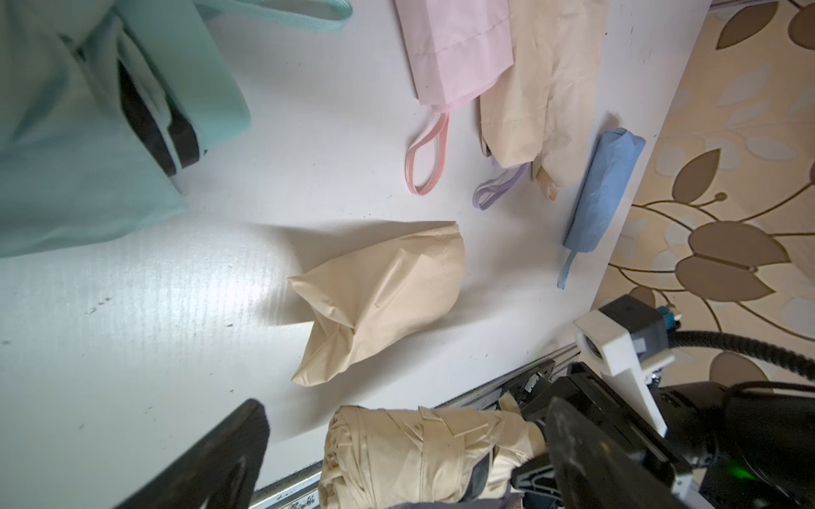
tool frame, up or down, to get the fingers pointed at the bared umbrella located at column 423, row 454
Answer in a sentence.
In the end effector's frame, the vertical direction toward the bared umbrella located at column 423, row 454 is down.
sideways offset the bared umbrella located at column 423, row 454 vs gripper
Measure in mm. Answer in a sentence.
To be in line with the bared umbrella located at column 423, row 454, the fingertips should slide 11 mm to the right.
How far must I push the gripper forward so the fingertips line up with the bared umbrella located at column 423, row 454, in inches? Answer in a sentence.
Counting only the direction the gripper points, the bared umbrella located at column 423, row 454 is ahead of the jaw tips by 2 in.
